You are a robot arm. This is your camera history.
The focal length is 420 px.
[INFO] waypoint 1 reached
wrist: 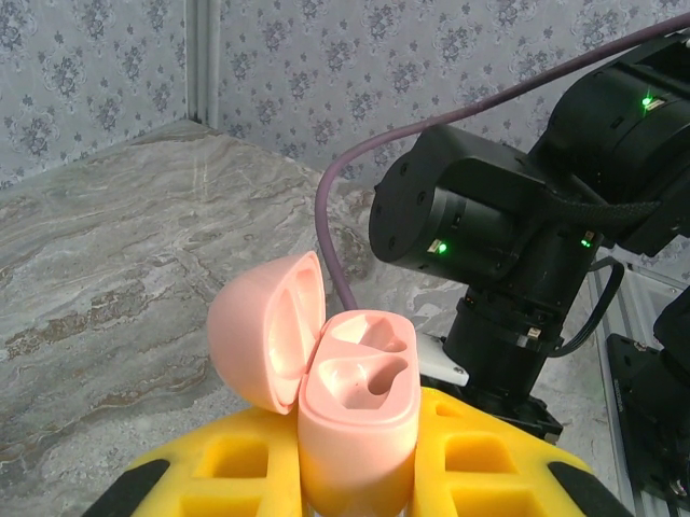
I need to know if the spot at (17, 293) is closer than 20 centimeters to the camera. no
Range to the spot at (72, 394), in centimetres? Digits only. 32.3
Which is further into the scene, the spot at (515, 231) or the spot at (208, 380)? spot at (208, 380)
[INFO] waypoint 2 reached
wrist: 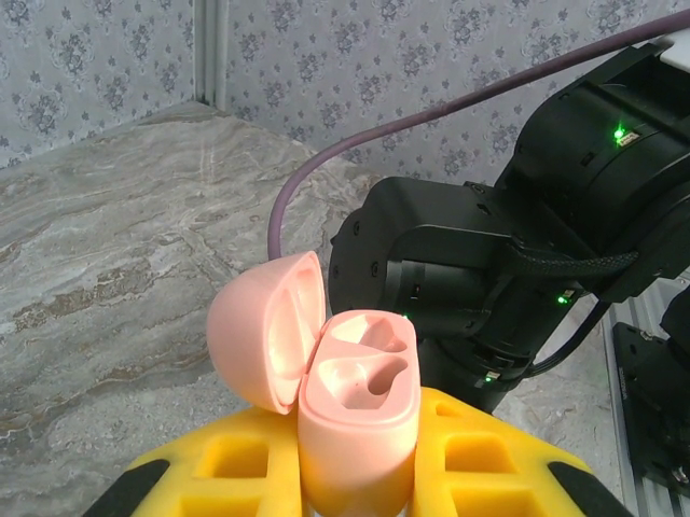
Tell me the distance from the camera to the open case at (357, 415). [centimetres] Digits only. 6.2
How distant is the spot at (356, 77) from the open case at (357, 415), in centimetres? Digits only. 69.3
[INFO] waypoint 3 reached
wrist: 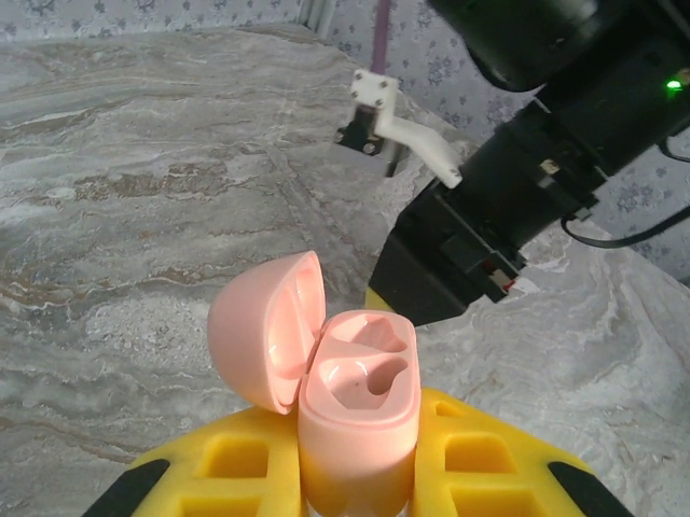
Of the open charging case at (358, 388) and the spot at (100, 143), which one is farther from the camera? spot at (100, 143)
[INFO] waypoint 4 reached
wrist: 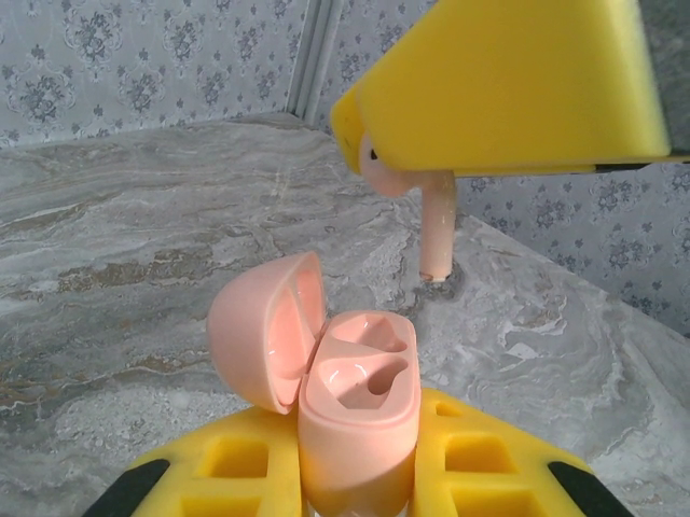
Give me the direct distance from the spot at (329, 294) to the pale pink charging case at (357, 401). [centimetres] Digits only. 31.5
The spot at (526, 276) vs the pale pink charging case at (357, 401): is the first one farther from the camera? yes
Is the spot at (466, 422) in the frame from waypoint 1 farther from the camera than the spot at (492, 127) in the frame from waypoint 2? no
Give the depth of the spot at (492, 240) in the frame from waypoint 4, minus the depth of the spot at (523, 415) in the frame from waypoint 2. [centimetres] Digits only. 19.5
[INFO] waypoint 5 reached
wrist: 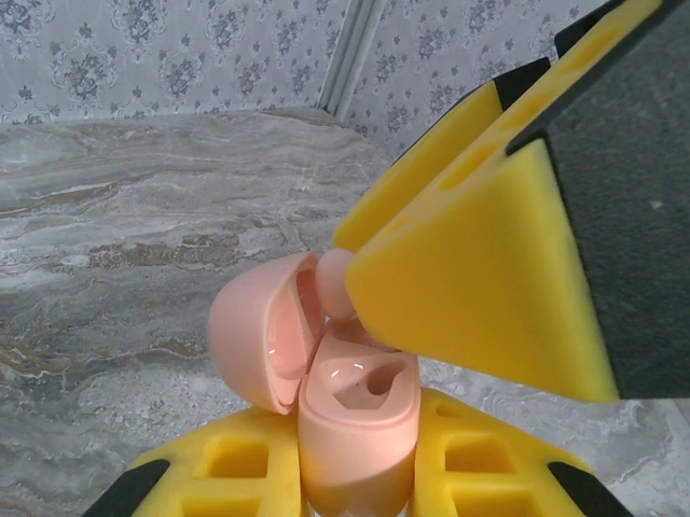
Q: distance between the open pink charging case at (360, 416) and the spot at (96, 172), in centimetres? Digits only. 41.2
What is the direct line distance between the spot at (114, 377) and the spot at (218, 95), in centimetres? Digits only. 45.9
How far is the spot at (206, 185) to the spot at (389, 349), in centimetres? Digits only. 39.7
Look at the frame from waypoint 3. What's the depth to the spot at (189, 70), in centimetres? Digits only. 46.3
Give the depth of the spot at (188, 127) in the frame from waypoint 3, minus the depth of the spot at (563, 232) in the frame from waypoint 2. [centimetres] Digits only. 22.5
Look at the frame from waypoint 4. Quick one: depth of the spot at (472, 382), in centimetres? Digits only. 35.2
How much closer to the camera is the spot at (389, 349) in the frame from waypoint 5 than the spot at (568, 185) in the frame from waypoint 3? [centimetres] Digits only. 10.9
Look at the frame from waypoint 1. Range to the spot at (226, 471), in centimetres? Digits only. 7.0
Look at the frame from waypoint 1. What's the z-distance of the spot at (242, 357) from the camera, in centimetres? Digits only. 6.6
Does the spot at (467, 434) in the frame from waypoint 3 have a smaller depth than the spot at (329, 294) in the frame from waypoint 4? yes
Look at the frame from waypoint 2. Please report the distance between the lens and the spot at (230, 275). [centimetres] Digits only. 42.9
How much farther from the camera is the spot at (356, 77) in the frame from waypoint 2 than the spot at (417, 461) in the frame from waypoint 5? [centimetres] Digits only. 61.6
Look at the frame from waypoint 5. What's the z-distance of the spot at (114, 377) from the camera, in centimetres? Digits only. 25.0
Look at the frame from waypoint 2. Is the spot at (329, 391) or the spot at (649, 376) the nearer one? spot at (329, 391)
